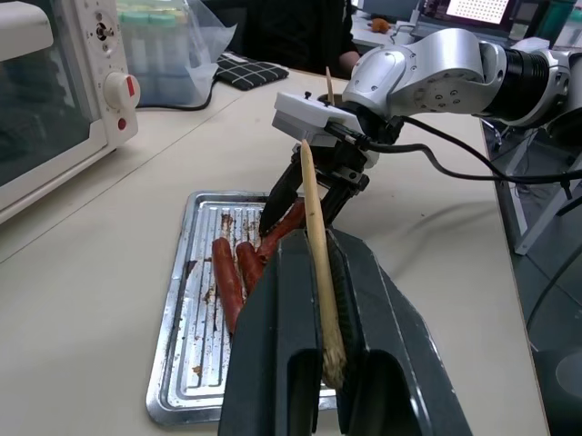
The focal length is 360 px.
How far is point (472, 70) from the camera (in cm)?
27.6
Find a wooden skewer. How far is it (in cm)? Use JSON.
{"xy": [334, 351], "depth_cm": 6.5}
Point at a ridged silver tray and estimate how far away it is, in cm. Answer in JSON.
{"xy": [193, 351], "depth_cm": 22.5}
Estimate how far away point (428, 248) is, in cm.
34.1
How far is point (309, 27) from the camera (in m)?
0.918
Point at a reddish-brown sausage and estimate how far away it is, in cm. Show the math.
Location: (227, 281)
Opposite edges: (217, 287), (239, 281)
Apparent size = sqrt((239 - 217)^2 + (287 - 281)^2) = 23 px
True size: about 1.6 cm
Distance from the camera = focal length * true size / apparent size = 360 * 1.6 / 23 = 25.0 cm
